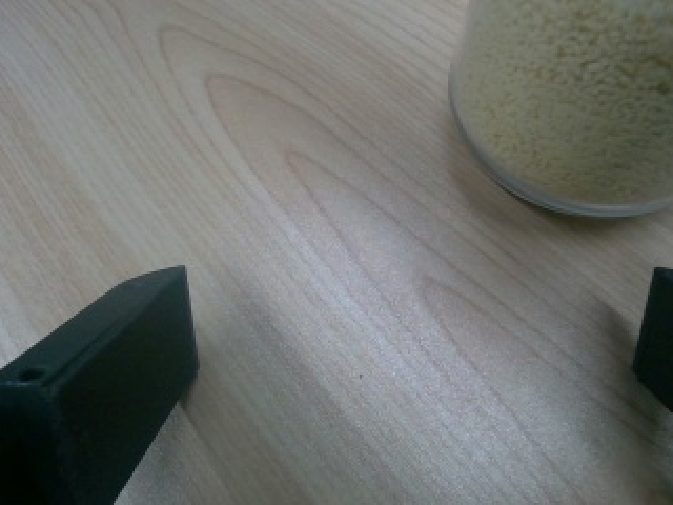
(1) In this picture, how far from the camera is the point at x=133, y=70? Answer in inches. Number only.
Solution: 6.0
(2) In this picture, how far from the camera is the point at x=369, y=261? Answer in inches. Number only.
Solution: 4.6
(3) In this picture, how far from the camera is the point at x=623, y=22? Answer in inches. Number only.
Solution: 2.9
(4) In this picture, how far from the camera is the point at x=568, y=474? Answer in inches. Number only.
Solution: 3.6
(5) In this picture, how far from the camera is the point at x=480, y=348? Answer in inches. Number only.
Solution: 4.1
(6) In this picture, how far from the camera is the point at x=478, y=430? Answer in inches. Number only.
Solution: 3.8
